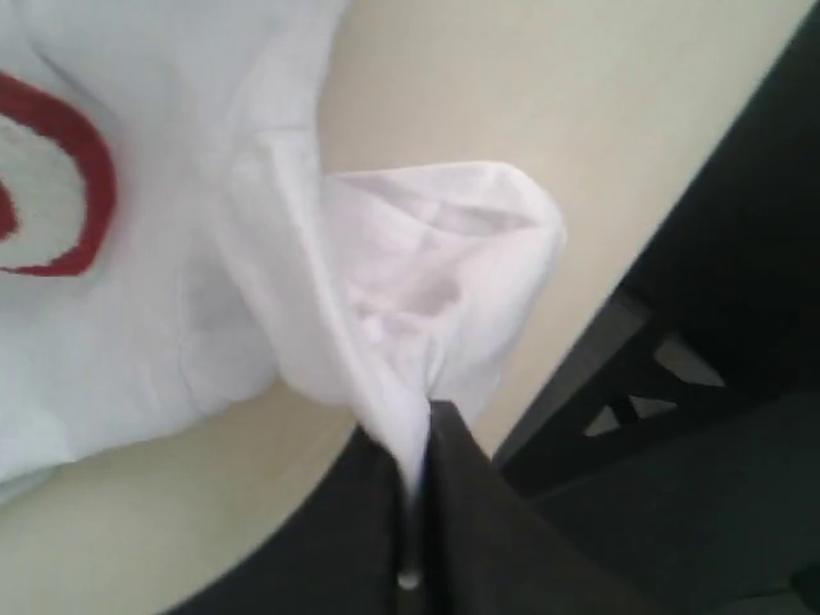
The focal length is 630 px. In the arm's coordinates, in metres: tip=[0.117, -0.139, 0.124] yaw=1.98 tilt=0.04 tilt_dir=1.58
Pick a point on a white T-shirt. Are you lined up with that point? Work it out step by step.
White T-shirt: pixel (424, 255)
Spot straight below the gripper: (400, 242)
Error right in the image ≈ 0.009 m
Error up in the image ≈ -0.005 m
Image right, in the arm's axes = (cos(yaw), sin(yaw)) = (cos(1.98), sin(1.98)) = (-0.398, 0.917)
Image up, in the arm's axes = (-sin(yaw), cos(yaw)) = (-0.917, -0.398)
Move = error right × image right + error up × image up = 0.009 × (-0.398, 0.917) + (-0.005) × (-0.917, -0.398) = (0.001, 0.010) m
New position = tip + move = (0.117, -0.139) + (0.001, 0.010) = (0.118, -0.129) m
Length of the move = √(0.001² + 0.010²) = 0.010 m
Lined up (within 0.02 m)? 0.010 < 0.02, so yes
